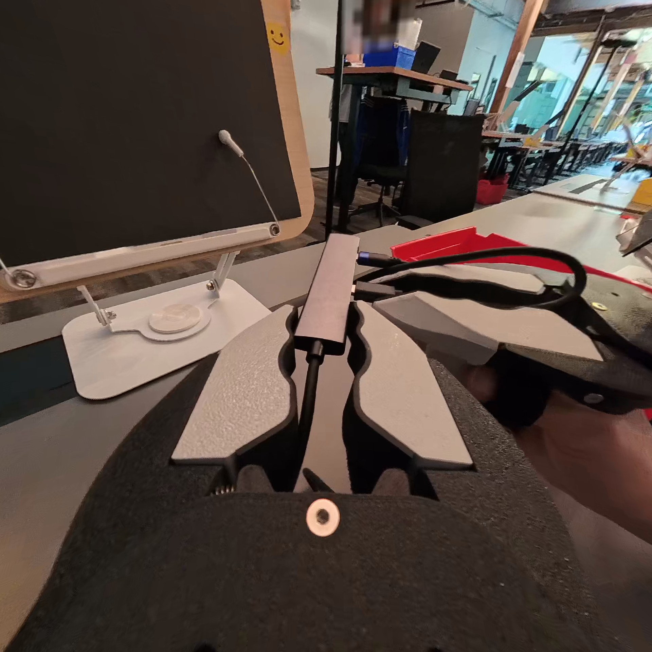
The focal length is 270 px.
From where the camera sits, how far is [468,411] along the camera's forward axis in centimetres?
7.5

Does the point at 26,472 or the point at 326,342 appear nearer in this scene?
the point at 326,342

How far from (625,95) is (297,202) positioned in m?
7.851

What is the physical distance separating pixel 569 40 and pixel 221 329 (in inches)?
319.04

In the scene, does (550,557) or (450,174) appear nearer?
(550,557)

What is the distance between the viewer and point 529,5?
421.0 centimetres

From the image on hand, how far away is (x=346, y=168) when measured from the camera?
2.514 m

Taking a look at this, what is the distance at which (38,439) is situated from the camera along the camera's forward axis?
0.235 m

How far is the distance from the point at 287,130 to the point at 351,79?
2346mm

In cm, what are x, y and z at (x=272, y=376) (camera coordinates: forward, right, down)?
(8.5, -1.6, 1.6)

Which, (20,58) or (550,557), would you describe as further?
(20,58)

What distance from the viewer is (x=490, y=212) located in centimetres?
109.4

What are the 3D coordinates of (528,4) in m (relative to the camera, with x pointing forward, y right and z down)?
(4.231, 3.133, -4.977)

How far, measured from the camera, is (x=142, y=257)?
21.1 centimetres

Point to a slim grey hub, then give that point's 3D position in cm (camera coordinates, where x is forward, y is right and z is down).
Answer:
[333,278], at (14.2, 0.4, -2.4)

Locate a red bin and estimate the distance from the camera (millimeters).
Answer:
(458, 243), 466 millimeters

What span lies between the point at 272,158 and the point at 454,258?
0.752 feet

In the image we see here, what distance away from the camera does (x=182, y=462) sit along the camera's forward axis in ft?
0.202

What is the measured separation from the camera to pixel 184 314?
14.45 inches
